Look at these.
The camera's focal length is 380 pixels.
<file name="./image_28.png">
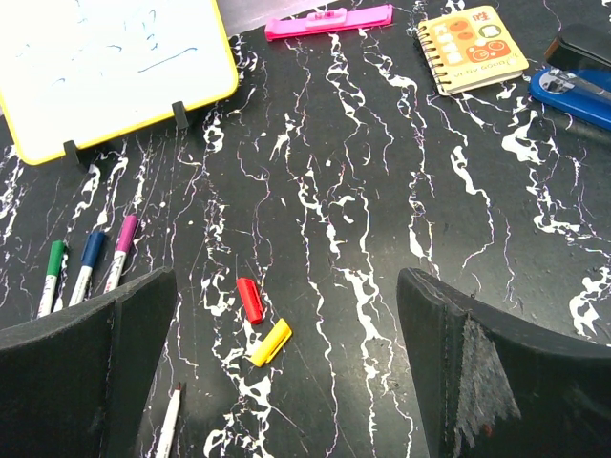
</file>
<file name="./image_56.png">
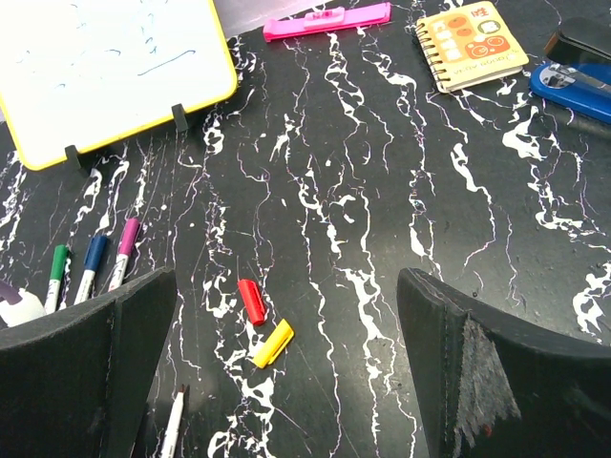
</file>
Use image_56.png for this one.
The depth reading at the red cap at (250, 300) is 32 cm.
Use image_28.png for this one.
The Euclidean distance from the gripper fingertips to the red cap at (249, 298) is 18 cm.
